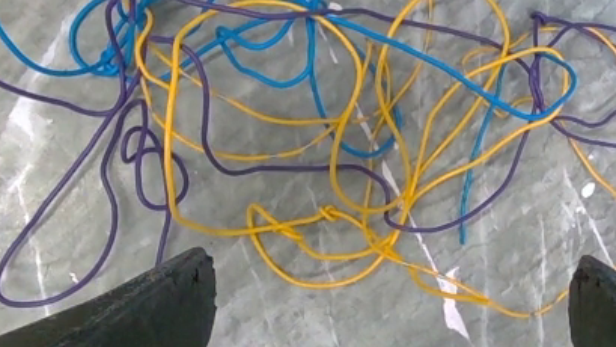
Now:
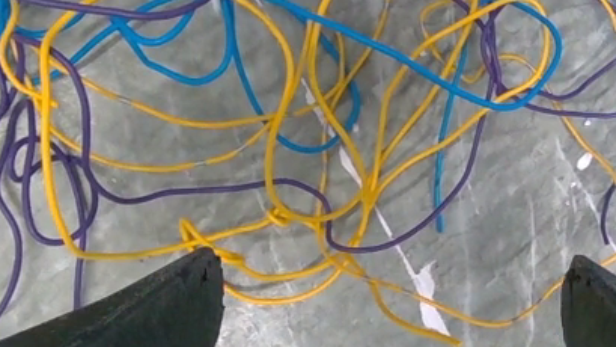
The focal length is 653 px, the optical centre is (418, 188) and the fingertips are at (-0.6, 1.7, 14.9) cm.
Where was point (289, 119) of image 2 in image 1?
[347, 128]
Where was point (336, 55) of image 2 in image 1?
[383, 83]
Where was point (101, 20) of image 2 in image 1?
[210, 35]
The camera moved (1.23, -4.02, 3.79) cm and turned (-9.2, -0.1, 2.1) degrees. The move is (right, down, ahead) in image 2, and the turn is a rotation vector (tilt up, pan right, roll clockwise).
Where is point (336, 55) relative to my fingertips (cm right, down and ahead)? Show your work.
Match in image 1: (383, 83)
Lens distortion: small
Corrected for the turn = (383, 83) rotated by (9.2, 0.1, -2.1) degrees = (377, -27)
Parallax in y = -27 − 55 = -82 px
Pixels from centre = -27 − 188 = -215 px
Depth = (focal length × move down − pixels from centre × move ahead) ÷ parallax = (653 × (-4.02) − (-215) × 3.79) ÷ (-82) = (-2625.06 − (-814.85)) ÷ (-82) = -1810.21 ÷ (-82) = 22.1 cm
Right of the camera = (x − centre x) × depth ÷ focal length = (336 − 418) × 22.1 ÷ 653 = -2.8 cm
Down from the camera = (y − centre y) × depth ÷ focal length = (55 − 188) × 22.1 ÷ 653 = -4.5 cm
Offset = (right, down, depth) − fingertips = (-2.8, -4.5, 22.1) − (-0.6, 1.7, 14.9) = (-2.2, -6.2, 7.2) cm
Would closing now pinch that exact spot? no
